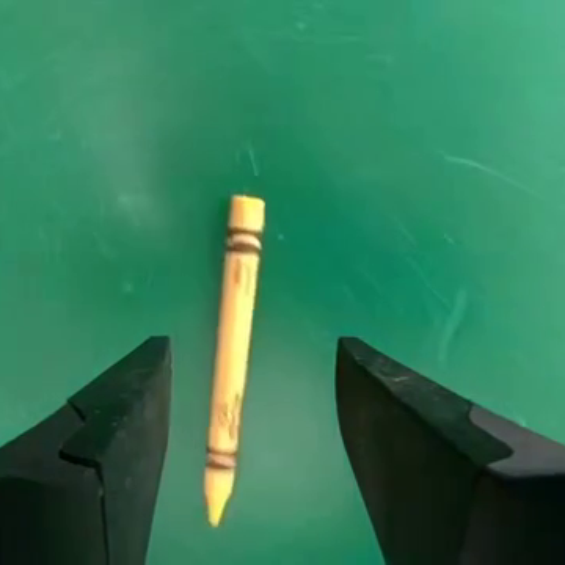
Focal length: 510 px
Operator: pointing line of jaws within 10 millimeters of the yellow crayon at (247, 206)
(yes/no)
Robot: no
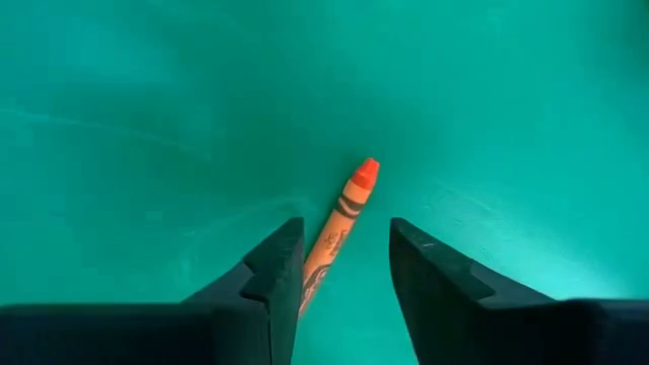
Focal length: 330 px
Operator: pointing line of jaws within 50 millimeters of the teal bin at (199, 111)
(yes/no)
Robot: no
